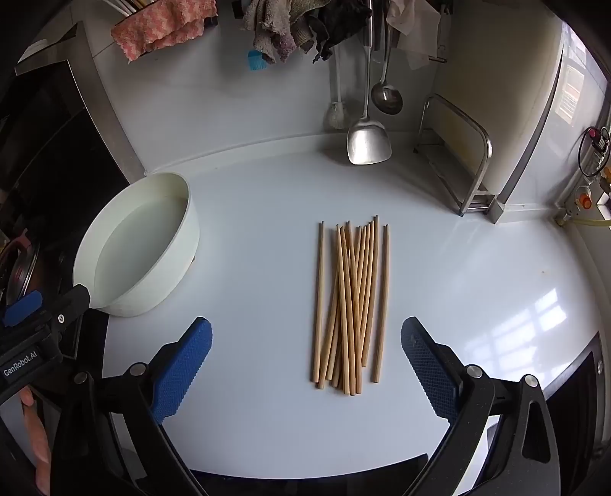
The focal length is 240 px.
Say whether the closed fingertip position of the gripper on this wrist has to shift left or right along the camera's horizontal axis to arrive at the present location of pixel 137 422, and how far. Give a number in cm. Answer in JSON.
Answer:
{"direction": "left", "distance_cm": 5.0}

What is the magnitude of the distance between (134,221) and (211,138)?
0.799 feet

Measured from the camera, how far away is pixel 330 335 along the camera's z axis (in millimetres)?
271

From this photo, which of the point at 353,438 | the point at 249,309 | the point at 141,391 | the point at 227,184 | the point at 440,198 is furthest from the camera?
the point at 227,184

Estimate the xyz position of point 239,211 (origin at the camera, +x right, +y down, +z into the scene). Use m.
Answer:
(-0.121, -0.086, 0.402)

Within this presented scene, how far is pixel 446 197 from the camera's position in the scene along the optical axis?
15.27 inches

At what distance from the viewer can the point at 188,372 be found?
81 mm

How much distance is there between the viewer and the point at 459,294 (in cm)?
28.5

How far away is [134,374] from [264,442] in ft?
0.74

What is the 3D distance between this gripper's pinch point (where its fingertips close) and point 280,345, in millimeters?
163

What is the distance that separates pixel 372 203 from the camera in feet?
1.27

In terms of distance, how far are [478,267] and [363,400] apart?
0.878ft

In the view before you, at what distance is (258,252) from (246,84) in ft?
1.08

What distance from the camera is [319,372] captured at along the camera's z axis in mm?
252

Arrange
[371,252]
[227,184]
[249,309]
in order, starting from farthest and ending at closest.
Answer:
1. [227,184]
2. [371,252]
3. [249,309]

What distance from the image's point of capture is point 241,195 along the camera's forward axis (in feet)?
1.40

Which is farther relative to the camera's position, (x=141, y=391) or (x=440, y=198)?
(x=440, y=198)

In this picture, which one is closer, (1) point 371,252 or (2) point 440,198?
(1) point 371,252

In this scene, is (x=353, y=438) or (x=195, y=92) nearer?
(x=353, y=438)

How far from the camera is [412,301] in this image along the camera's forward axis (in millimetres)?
289

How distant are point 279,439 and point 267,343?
12.2cm

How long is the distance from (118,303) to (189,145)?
376 mm

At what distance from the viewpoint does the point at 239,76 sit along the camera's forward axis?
332 millimetres

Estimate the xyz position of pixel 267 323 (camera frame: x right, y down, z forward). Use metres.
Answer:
(-0.050, 0.082, 0.290)

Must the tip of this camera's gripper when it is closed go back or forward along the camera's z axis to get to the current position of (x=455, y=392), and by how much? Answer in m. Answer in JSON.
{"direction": "back", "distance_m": 0.072}

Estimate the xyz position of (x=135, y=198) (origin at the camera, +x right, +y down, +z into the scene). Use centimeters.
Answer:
(-36.7, -13.2, 39.4)

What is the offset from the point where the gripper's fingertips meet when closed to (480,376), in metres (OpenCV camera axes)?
(0.061, 0.005, -0.070)
